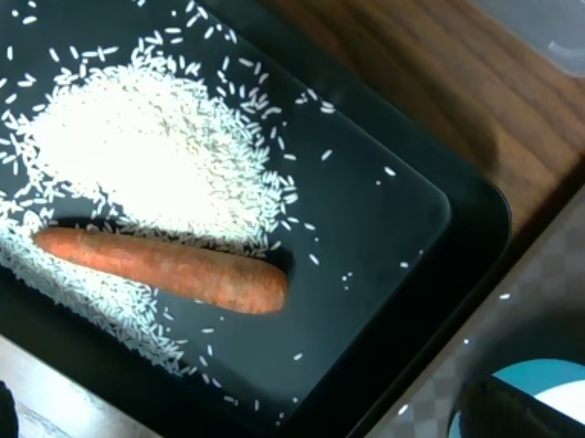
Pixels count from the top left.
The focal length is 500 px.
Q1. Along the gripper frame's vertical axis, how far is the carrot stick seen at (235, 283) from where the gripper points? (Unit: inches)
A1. You'd move 2.3 in down.

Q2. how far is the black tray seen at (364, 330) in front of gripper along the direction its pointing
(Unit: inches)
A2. Close to 5.8 in.

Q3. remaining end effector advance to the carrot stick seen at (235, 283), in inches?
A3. 5.3 in.

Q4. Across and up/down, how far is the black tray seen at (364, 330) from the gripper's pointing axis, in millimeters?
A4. Move the gripper 71 mm right and 95 mm down.

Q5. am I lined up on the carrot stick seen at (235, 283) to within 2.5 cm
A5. No

